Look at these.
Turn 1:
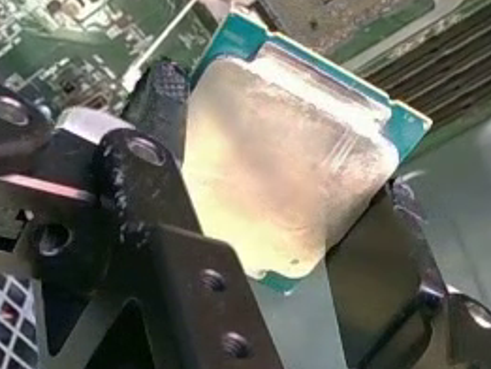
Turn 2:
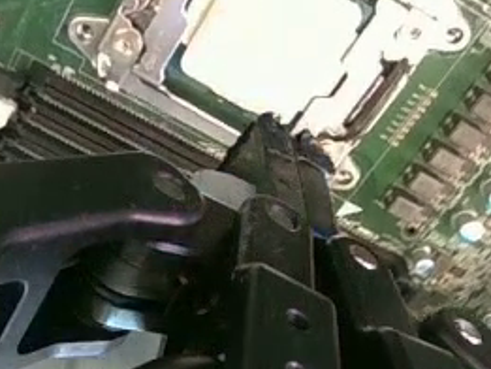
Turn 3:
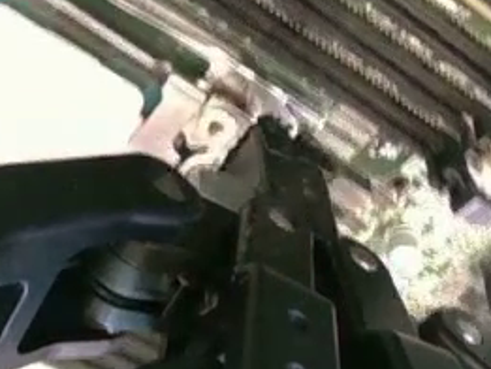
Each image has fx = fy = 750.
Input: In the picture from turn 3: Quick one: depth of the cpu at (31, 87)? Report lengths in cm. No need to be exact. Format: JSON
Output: {"estimate_cm": 16}
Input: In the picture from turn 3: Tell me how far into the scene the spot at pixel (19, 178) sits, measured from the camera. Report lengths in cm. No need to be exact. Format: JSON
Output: {"estimate_cm": 9}
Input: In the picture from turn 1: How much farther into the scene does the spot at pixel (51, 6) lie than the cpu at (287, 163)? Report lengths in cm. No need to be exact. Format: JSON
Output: {"estimate_cm": 15}
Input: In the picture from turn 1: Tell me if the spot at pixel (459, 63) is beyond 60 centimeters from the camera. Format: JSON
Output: {"estimate": false}
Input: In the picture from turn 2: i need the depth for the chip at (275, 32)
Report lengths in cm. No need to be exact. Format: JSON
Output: {"estimate_cm": 21}
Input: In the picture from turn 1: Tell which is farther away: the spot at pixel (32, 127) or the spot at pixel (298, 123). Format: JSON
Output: {"estimate": "spot at pixel (298, 123)"}
